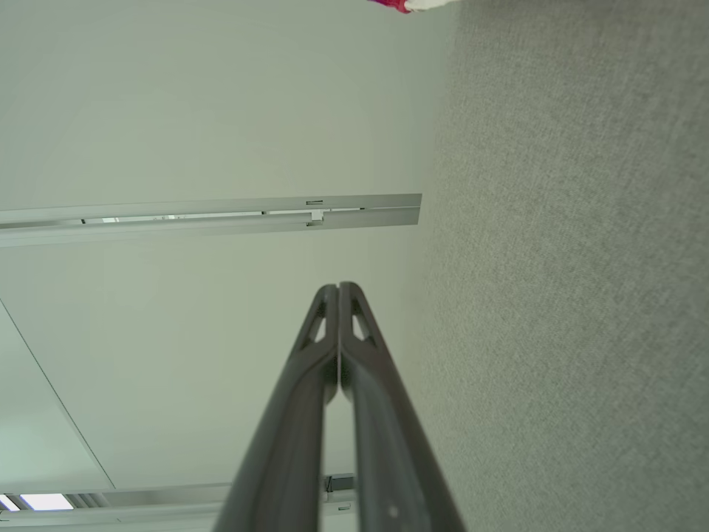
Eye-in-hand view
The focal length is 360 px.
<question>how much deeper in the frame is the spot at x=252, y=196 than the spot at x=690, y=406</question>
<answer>587mm</answer>
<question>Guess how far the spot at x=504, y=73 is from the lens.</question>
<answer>223mm</answer>
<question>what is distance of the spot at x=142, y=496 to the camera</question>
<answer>1140mm</answer>
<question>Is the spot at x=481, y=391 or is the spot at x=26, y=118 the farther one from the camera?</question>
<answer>the spot at x=26, y=118</answer>
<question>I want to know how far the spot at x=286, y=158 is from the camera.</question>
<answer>685mm</answer>
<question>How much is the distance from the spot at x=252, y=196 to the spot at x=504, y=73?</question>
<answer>571mm</answer>
